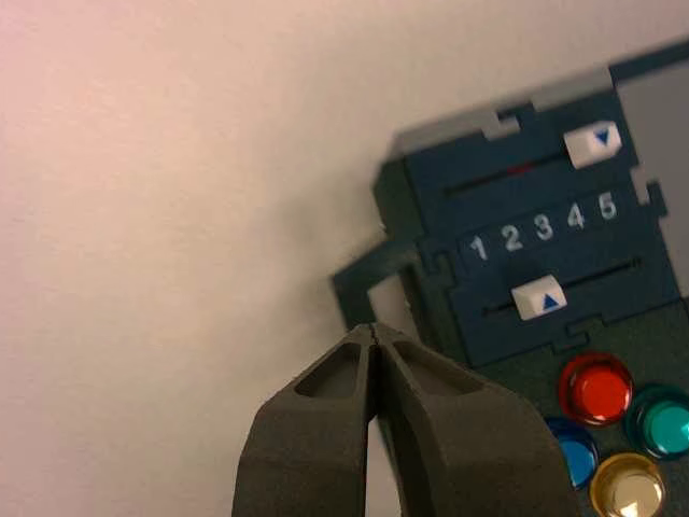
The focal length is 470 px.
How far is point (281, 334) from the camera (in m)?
0.29
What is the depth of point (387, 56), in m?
0.29
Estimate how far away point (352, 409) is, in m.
0.08
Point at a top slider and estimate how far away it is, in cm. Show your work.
Pixel: (592, 141)
Endpoints: (587, 124), (599, 161)
Size in pixels = sqrt((599 - 587)**2 + (161 - 124)**2) = 39 px
Physical size ~ 1.6 cm
Depth = focal length * physical size / size in pixels = 470 * 1.6 / 39 = 19.3 cm
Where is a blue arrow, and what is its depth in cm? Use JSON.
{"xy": [549, 303], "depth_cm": 18.9}
